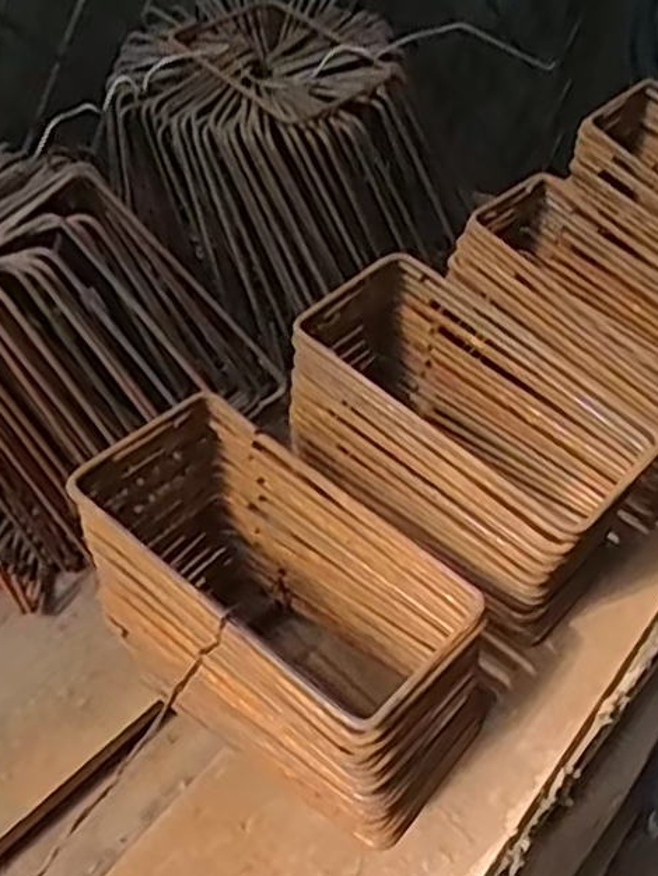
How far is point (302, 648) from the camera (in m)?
0.410
